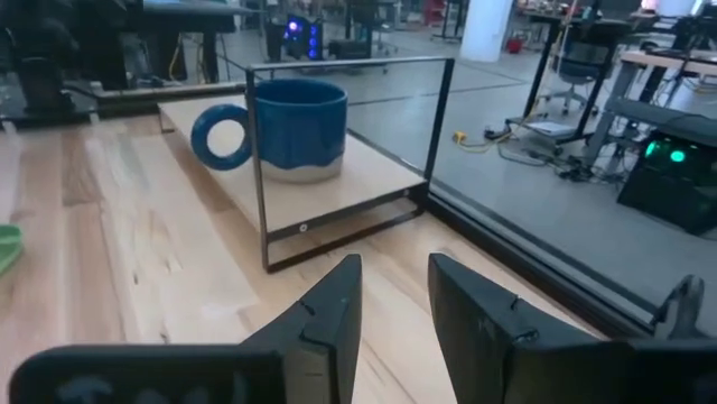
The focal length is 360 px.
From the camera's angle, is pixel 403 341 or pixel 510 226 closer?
pixel 403 341

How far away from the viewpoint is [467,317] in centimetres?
7.6

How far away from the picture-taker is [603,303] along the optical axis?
0.310 metres

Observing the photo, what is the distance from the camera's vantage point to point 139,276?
0.317 meters

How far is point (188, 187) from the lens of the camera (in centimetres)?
44.9

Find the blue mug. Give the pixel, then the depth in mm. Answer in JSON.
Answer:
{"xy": [294, 128], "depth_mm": 358}

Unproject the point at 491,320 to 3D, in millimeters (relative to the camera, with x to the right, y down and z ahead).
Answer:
(24, 21, 65)

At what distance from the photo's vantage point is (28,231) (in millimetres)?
355

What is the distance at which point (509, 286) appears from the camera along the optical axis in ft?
1.125

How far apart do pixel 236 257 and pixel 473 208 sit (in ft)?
6.610

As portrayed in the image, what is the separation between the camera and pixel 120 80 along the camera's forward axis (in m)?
0.790

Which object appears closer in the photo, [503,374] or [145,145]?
[503,374]

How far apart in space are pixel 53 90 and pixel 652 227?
2.770 metres

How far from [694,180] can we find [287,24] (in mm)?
4140

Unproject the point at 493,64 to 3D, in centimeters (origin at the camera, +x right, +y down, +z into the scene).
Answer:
(199.4, -206.2, 537.9)

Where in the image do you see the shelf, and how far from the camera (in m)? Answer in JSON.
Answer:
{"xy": [335, 196], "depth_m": 0.374}

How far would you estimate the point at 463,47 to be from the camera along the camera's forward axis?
16.939 ft

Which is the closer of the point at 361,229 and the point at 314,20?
the point at 361,229

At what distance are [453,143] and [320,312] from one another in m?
3.129
